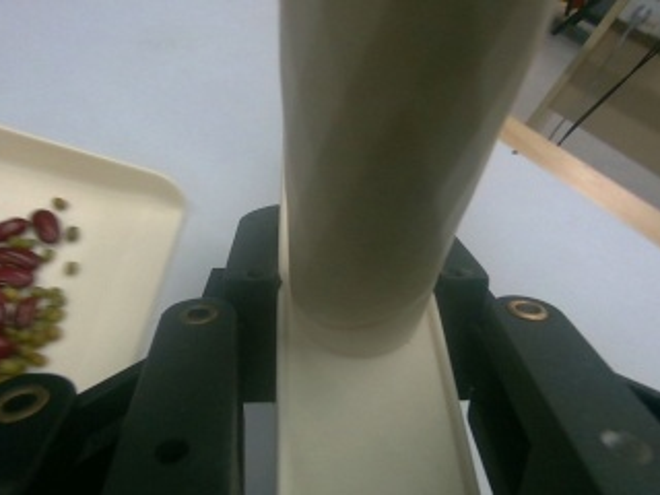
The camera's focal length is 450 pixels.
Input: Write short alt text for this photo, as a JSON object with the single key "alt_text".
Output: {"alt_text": "A dark gripper holds a cream-coloured rounded object above a pale table, with a cream tray of red and green beans at the left."}
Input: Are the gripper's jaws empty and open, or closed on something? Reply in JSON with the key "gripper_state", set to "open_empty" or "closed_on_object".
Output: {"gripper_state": "closed_on_object"}
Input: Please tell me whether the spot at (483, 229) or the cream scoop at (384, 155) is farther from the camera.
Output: That's the spot at (483, 229).
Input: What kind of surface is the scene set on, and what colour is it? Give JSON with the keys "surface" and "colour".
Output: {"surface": "tabletop", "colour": "pale bluish white"}
